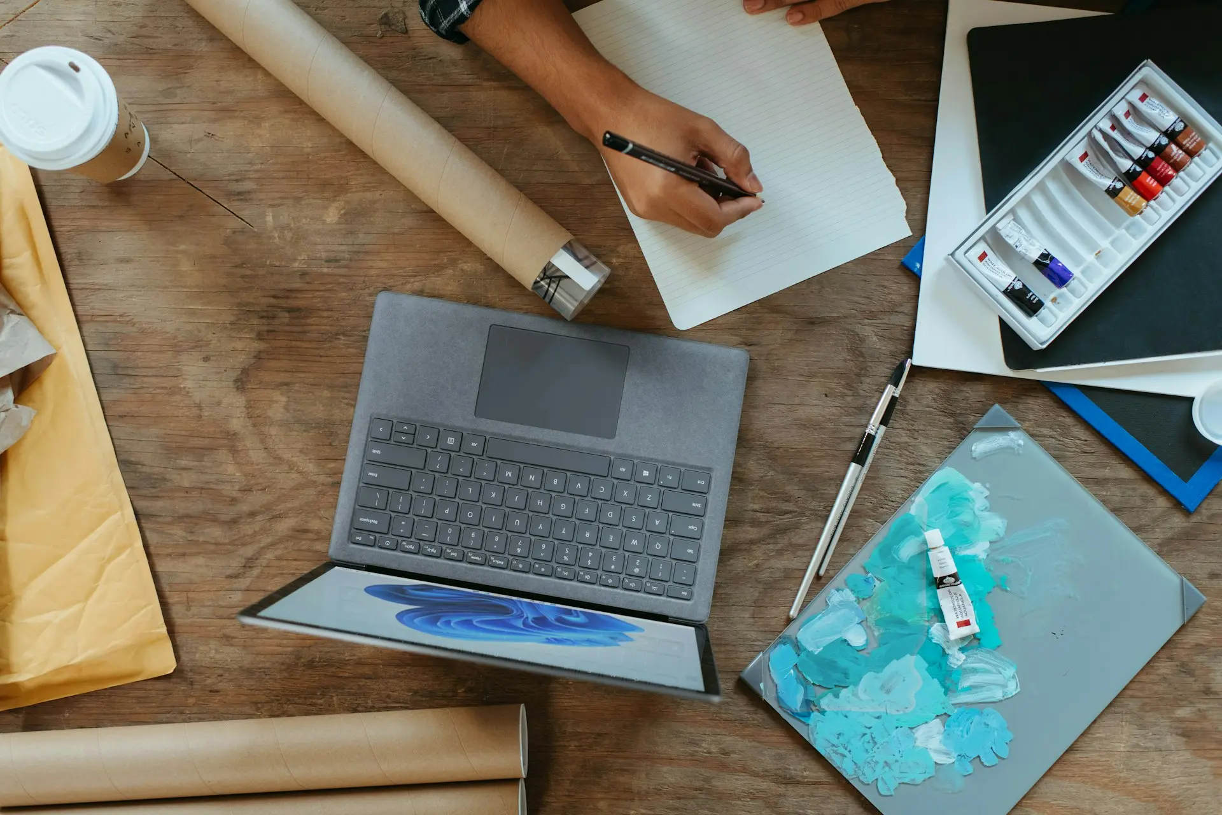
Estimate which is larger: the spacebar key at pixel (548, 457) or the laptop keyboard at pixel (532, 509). the laptop keyboard
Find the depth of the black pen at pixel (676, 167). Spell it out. seven hundred twenty-one millimetres
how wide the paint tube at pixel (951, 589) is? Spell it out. twenty-one millimetres
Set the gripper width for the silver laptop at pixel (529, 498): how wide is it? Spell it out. two hundred seventy-nine millimetres
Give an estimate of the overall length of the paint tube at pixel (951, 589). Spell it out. eighty-nine millimetres
